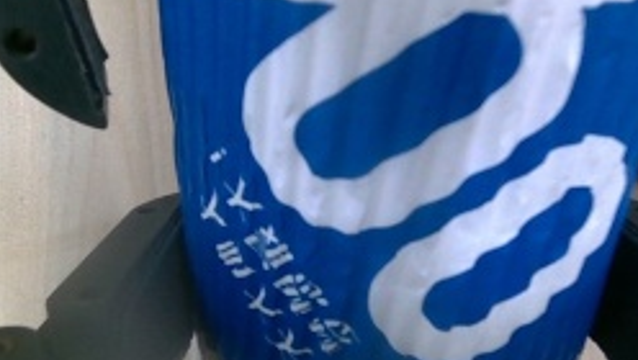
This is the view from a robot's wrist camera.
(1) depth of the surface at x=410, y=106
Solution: Approximately 2.0 inches.
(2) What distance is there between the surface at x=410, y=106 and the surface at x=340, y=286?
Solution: Approximately 0.9 inches.
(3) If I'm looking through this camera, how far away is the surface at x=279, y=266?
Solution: Approximately 2.5 inches.
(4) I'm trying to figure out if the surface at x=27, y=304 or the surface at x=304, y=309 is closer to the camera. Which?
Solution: The surface at x=304, y=309.
